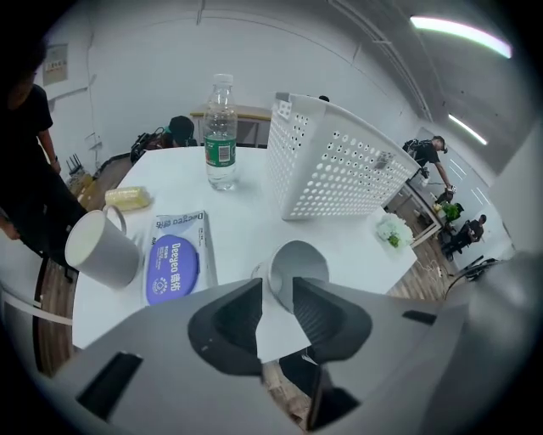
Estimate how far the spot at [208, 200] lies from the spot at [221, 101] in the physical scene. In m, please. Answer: 0.191m
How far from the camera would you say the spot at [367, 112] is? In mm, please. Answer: 2104mm
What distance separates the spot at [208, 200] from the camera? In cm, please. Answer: 25.9cm
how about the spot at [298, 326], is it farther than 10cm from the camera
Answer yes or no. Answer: yes
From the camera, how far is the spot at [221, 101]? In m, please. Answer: 0.159m
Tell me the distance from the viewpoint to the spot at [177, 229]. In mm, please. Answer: 184mm
